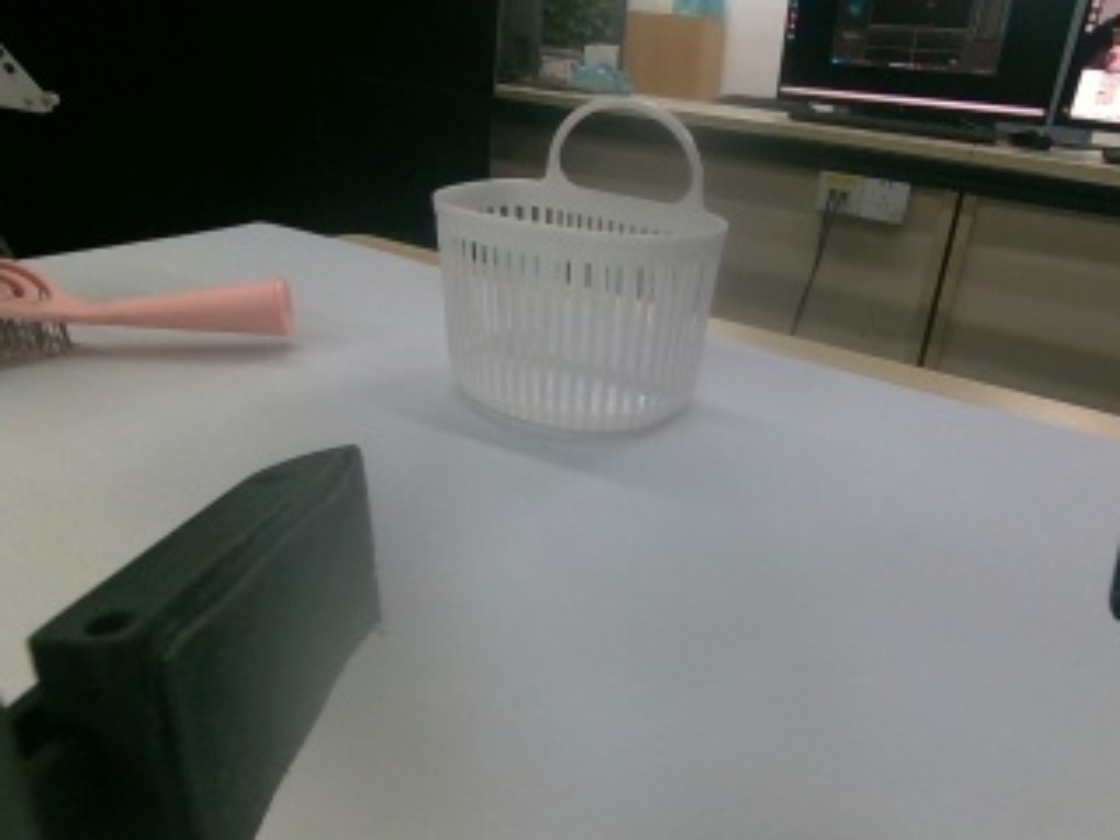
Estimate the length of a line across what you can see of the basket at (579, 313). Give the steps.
True size ≈ 12.9 cm
Edge pixels: (441, 280), (720, 254)
Size in pixels = √((720 − 441)² + (280 − 254)²) = 280 px
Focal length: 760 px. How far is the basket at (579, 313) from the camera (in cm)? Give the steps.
Depth = focal length × true size / size in pixels = 760 × 12.9 / 280 = 35.0 cm
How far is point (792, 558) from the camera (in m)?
0.277
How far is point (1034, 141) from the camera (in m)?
1.519
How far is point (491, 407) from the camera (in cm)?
36.5
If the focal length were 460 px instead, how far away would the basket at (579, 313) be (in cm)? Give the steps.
Depth = focal length × true size / size in pixels = 460 × 12.9 / 280 = 21.2 cm
